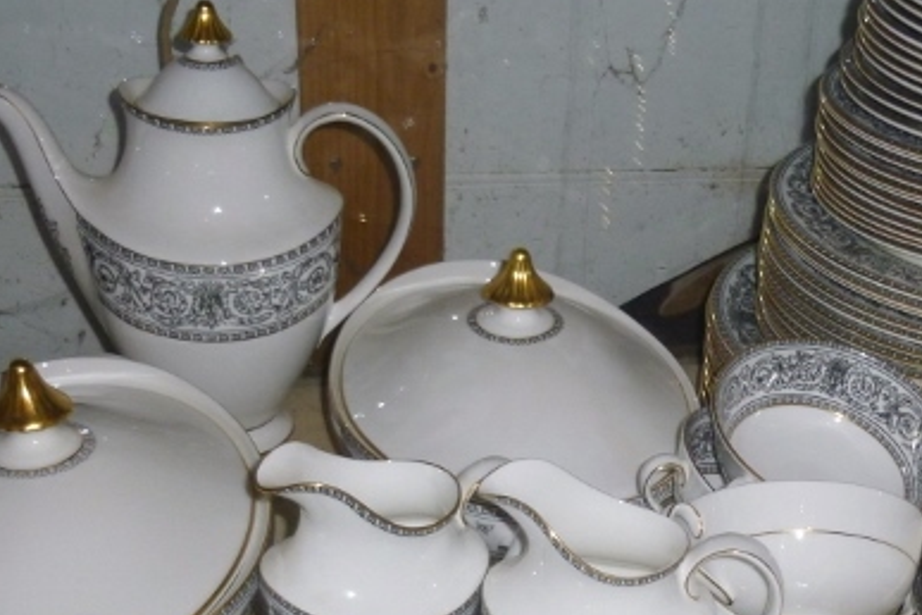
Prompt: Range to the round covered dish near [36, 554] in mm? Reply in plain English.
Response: 879 mm or so.

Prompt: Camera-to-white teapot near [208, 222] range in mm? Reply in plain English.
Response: It's roughly 1009 mm from the lens.

